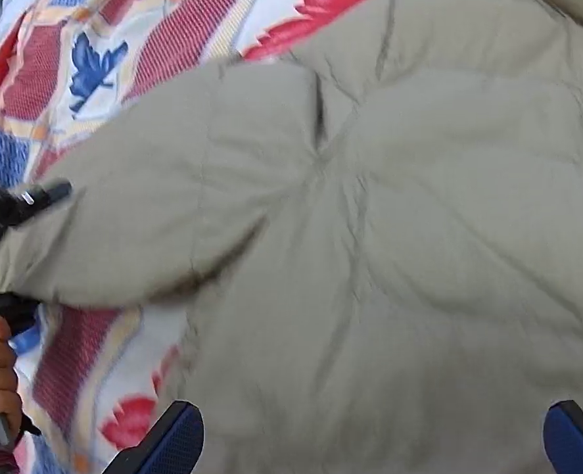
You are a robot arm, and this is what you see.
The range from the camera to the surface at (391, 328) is 5.9 inches.
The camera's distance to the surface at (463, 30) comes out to 7.4 inches.
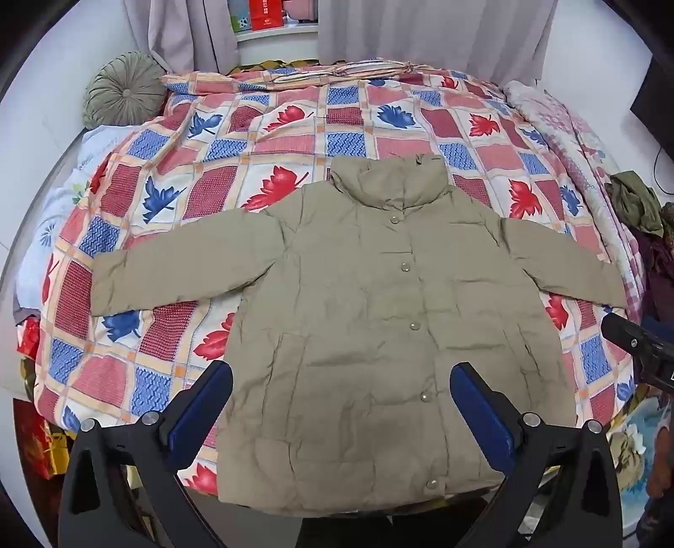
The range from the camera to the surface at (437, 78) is 26.1 inches.
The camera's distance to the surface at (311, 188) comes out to 19.0 inches.
